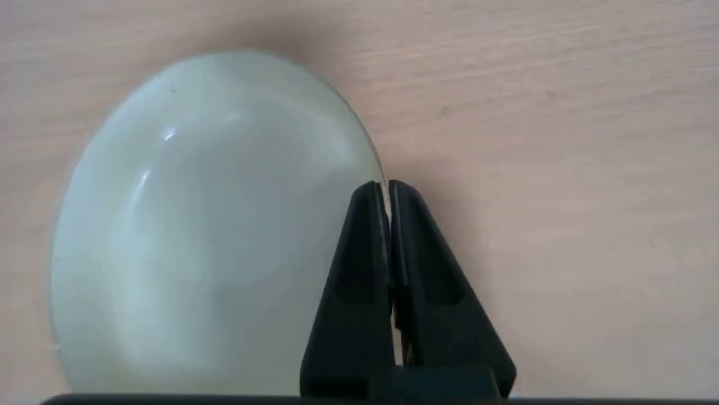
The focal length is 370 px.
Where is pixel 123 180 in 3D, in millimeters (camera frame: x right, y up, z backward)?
(-108, 9, -167)

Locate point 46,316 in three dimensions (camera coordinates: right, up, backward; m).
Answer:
(-0.137, -0.051, -0.160)

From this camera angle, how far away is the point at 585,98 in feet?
0.52

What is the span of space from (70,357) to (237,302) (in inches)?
2.61

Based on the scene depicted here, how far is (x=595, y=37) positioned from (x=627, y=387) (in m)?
0.14

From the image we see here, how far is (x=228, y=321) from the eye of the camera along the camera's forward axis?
15.9cm

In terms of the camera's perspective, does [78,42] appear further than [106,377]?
Yes

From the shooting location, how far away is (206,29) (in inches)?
7.65

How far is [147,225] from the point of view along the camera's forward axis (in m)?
0.17

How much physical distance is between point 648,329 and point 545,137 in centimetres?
8.1

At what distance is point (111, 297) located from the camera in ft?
0.52

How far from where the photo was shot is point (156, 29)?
0.20 metres

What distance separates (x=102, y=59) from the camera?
0.20 m

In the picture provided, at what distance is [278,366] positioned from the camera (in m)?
0.15

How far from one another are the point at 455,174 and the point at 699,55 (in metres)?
0.12

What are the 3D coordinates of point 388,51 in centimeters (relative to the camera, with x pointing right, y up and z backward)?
(1.4, 7.2, -17.6)

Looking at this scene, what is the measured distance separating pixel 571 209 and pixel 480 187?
0.04 m

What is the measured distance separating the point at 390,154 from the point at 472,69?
56 millimetres

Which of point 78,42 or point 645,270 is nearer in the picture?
point 645,270

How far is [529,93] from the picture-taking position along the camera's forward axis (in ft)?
0.53
